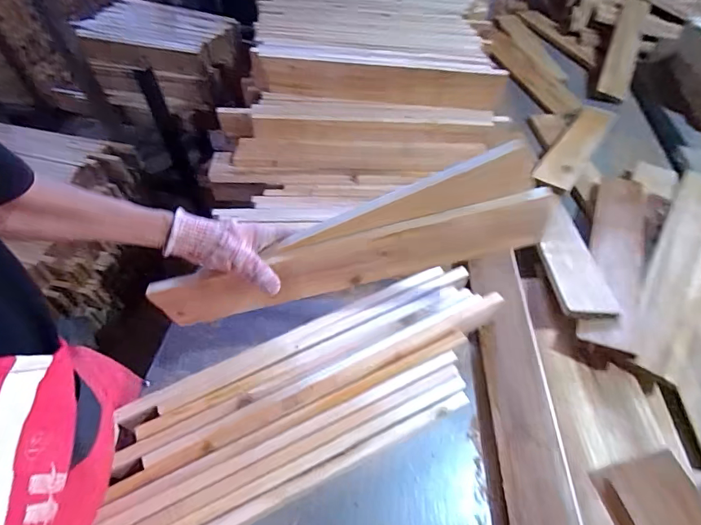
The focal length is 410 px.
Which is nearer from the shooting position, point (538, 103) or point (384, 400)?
point (384, 400)

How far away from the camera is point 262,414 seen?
0.520 metres

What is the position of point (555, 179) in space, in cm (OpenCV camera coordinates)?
(41.4, -16.7, 83.0)

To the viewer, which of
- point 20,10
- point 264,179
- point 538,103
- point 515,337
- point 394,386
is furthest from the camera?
point 20,10

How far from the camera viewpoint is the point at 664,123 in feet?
3.824

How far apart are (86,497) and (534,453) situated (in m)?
0.523

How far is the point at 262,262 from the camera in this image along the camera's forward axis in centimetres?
48.8

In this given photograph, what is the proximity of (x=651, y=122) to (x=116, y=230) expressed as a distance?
55.40 inches

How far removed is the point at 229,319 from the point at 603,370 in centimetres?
59.2

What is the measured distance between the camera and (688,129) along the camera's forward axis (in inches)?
44.02

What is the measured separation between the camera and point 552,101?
1.262 meters

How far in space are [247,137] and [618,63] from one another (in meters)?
1.078

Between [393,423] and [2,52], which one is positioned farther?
[2,52]

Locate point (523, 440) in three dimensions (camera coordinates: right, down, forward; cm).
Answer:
(23.6, 24.4, 56.2)

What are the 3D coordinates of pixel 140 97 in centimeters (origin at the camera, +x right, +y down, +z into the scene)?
(-69.3, -54.3, 135.1)

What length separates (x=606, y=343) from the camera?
1.951ft

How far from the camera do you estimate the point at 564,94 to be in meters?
1.240

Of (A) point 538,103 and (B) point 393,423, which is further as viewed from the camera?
(A) point 538,103

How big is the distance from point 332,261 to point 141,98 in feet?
3.939

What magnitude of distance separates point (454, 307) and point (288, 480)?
0.323 metres

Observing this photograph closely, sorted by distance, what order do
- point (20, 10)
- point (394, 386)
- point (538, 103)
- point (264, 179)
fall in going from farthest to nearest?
1. point (20, 10)
2. point (538, 103)
3. point (264, 179)
4. point (394, 386)

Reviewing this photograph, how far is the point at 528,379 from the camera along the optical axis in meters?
0.601

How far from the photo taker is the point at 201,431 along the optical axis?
50.8 cm
